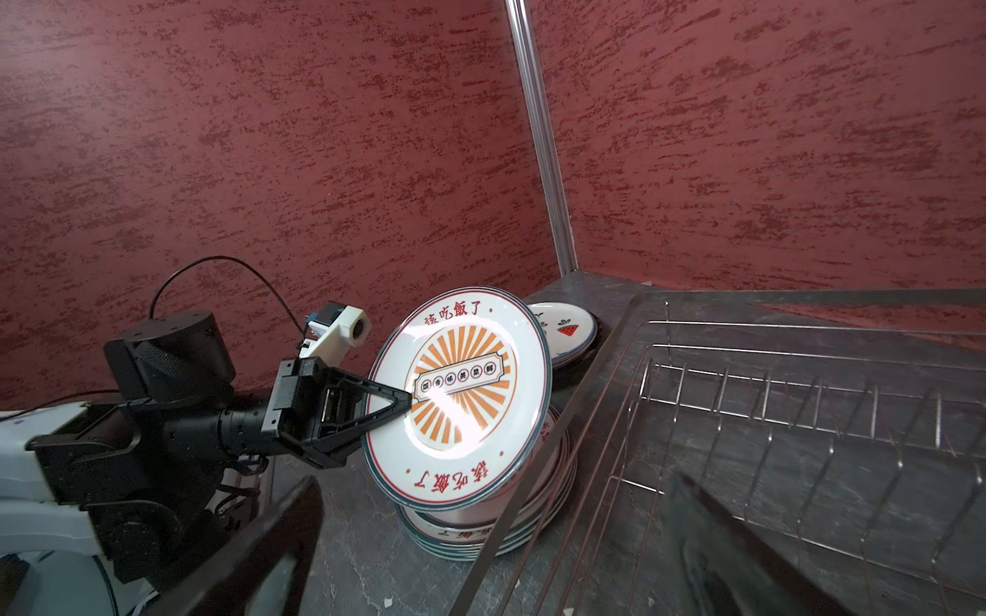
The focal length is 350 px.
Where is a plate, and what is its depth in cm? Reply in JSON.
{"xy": [467, 351], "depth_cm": 31.6}
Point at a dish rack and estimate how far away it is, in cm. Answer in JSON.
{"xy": [823, 422], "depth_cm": 33.2}
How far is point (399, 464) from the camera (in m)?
0.279
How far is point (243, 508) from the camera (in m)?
0.443
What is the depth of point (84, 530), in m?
0.283
